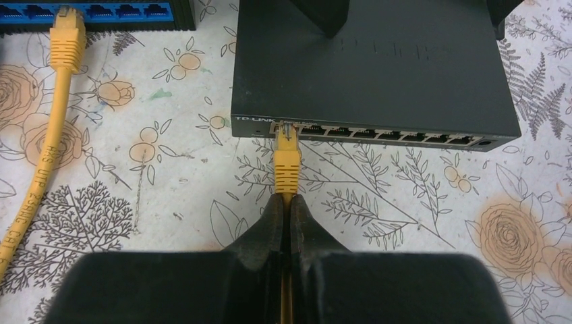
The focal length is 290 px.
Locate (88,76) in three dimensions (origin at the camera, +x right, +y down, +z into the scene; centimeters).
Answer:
(-11.1, -4.9, 16.0)

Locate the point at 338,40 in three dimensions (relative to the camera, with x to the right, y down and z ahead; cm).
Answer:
(2.7, -6.9, 16.0)

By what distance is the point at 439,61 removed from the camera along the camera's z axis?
0.166 meters

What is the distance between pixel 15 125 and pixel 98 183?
53mm

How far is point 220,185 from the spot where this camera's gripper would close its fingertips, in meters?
0.035

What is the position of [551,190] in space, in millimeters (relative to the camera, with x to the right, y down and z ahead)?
(165, 16, 181)

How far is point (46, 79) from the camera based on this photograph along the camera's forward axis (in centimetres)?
15.6

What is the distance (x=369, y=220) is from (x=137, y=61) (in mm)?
159

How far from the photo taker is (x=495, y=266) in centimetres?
16.0

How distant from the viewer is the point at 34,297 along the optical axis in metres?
0.125

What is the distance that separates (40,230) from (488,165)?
24.5 cm

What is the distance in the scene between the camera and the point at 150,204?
0.144 m

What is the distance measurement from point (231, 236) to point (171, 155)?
53 mm

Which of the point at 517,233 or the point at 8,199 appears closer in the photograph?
the point at 8,199

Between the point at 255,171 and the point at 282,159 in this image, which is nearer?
the point at 282,159

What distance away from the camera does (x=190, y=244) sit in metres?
0.141

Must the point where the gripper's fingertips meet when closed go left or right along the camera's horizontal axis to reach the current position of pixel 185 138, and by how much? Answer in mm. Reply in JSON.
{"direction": "left", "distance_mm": 55}

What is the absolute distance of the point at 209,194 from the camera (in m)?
0.149

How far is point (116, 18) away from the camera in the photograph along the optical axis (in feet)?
0.527

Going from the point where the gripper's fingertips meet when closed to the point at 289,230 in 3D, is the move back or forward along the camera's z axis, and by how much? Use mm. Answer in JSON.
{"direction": "back", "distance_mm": 46}

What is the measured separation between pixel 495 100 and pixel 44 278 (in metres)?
0.244

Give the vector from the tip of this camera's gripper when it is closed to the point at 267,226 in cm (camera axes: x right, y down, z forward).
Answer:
(-0.6, 0.3, -5.0)

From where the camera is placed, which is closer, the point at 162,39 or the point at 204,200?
the point at 204,200

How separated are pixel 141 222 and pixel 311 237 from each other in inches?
3.68

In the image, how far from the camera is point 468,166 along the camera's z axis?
0.582ft
